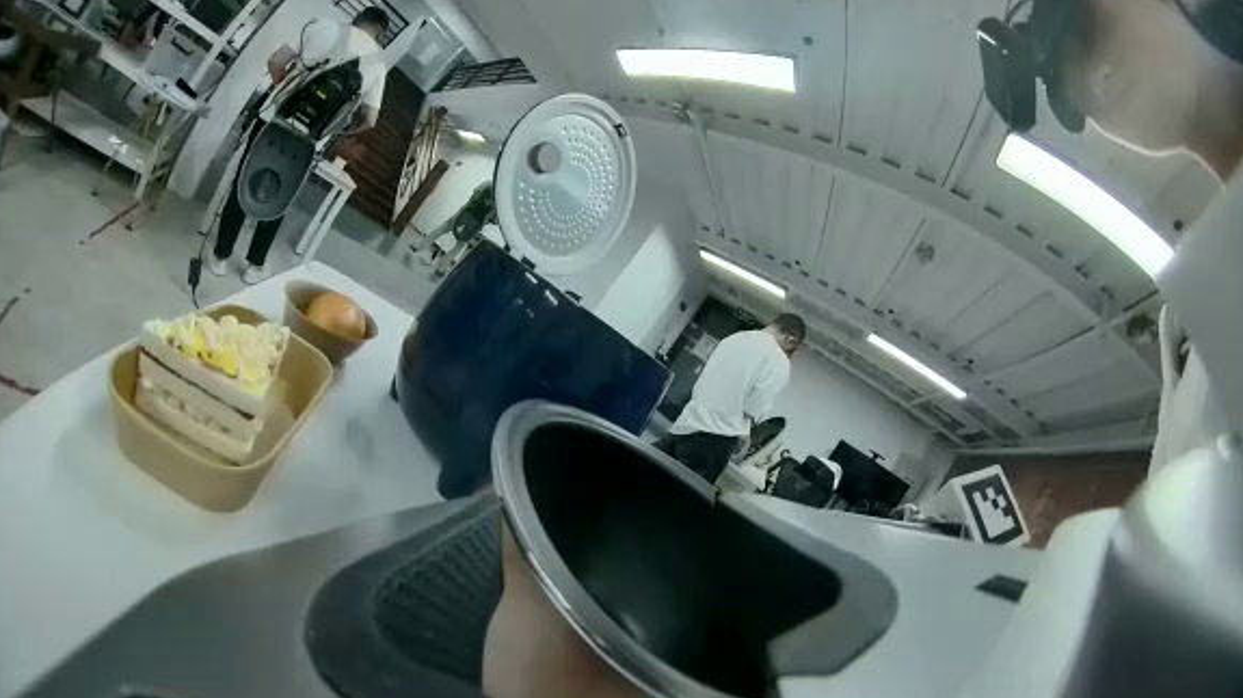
width (the white shirt)	0.3m
